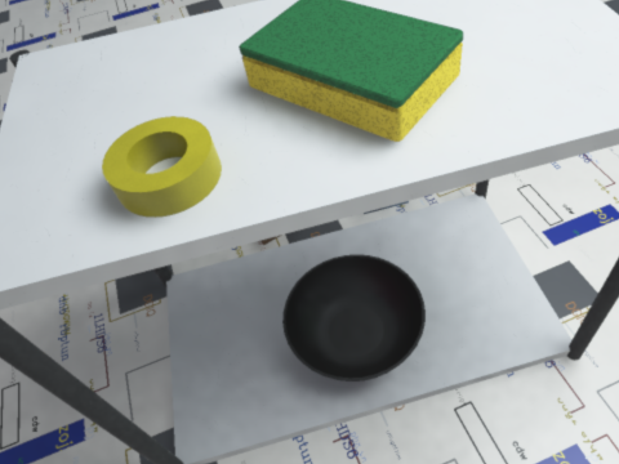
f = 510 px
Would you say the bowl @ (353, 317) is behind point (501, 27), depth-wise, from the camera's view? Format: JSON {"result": true}
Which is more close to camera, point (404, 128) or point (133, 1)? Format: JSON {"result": "point (404, 128)"}
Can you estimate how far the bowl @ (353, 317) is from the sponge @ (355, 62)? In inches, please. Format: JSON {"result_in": 12.9}
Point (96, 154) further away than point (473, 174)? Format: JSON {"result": true}
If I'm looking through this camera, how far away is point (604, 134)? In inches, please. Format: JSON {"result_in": 10.3}
